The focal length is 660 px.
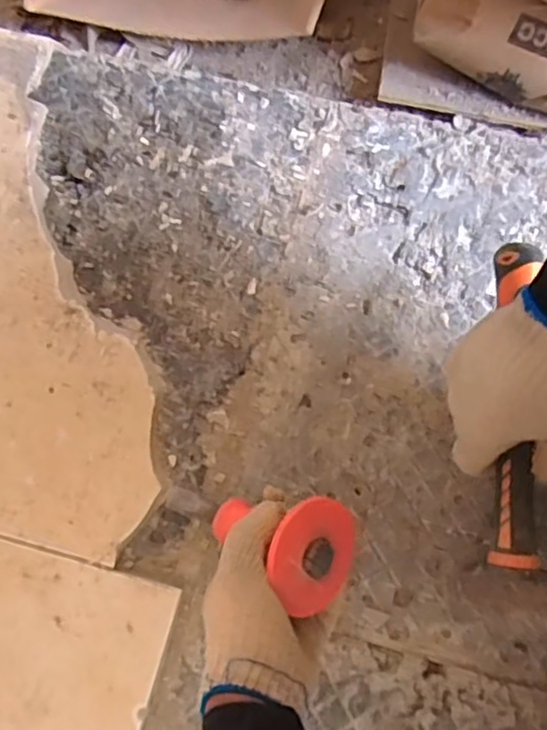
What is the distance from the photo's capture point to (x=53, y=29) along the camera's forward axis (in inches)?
33.67

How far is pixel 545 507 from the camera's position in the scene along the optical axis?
0.553 meters

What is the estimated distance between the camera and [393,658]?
20.62 inches

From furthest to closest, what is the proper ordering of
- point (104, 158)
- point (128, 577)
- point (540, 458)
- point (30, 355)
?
1. point (104, 158)
2. point (30, 355)
3. point (128, 577)
4. point (540, 458)

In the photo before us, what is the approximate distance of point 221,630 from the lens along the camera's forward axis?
0.400 metres

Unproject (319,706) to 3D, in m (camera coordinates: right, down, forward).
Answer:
(0.037, 0.265, 0.519)

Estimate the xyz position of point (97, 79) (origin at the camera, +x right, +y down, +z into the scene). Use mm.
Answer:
(-189, -311, 715)

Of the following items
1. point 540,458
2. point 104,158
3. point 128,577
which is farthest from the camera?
point 104,158

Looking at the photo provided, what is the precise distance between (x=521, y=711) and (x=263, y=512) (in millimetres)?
261

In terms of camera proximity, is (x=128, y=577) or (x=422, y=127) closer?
(x=128, y=577)

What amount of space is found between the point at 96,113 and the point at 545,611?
2.064 ft

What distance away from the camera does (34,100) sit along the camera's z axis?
27.80 inches

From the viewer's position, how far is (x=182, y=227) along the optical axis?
652mm

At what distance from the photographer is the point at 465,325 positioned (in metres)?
0.598

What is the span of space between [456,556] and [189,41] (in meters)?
0.656

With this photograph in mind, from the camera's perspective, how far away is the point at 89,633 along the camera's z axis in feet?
1.763

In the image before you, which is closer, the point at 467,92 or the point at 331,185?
the point at 331,185

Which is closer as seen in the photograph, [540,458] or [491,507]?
[540,458]

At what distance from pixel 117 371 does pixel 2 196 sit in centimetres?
22.7

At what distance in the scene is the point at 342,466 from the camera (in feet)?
1.872

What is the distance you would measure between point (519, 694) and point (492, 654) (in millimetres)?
33

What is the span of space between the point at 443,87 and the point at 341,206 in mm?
230

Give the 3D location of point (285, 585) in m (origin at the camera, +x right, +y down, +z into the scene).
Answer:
(0.008, 0.143, 0.434)
